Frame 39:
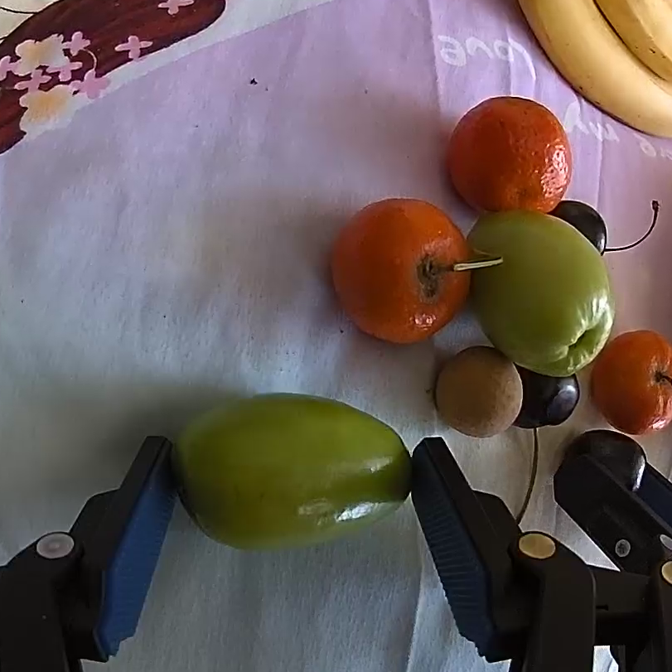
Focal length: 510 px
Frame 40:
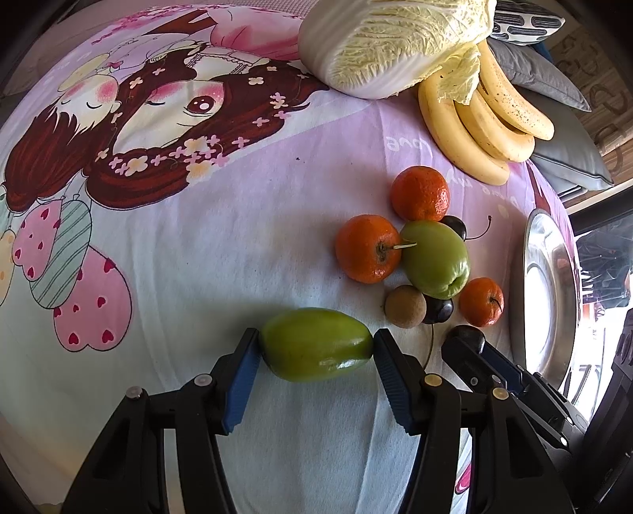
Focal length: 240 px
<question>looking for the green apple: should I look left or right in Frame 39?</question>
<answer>right</answer>
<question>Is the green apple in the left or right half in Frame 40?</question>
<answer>right</answer>
